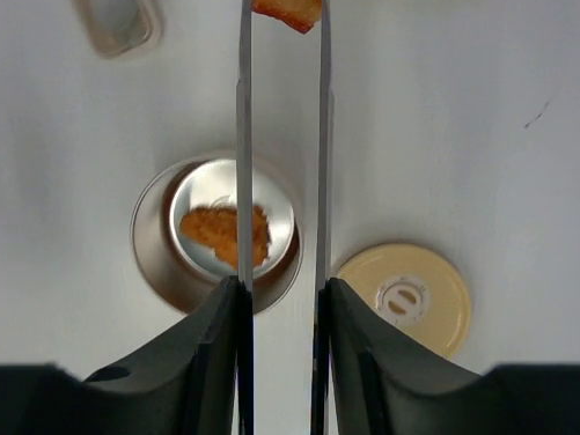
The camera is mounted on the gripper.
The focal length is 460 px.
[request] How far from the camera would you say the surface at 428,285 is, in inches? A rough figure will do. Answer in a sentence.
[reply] The photo places the surface at 428,285 at a depth of 14in.
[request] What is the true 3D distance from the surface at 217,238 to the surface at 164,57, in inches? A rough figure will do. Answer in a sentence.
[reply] The vector from the surface at 217,238 to the surface at 164,57 has a length of 5in.
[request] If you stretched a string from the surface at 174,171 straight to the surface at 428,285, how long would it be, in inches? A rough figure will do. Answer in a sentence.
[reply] The Euclidean distance from the surface at 174,171 to the surface at 428,285 measures 8in.
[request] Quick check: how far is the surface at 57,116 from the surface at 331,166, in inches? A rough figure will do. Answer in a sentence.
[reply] The vector from the surface at 57,116 to the surface at 331,166 has a length of 8in.
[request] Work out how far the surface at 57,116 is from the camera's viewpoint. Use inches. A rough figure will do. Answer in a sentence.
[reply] The surface at 57,116 sits 14in from the camera.
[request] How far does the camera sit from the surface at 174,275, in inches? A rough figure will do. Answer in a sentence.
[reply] The estimated depth of the surface at 174,275 from the camera is 13in.
